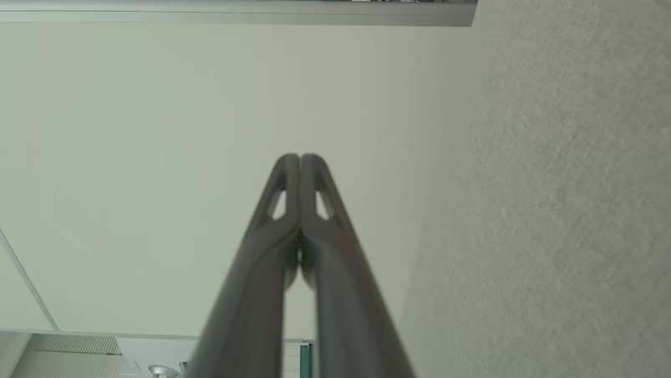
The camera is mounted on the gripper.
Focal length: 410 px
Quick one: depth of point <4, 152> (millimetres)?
roughly 774 mm
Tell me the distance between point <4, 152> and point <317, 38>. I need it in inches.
roughly 27 in
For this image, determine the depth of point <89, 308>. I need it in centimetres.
roughly 114 cm
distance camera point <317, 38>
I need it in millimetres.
roughly 654 mm
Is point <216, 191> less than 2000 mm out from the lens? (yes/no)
yes
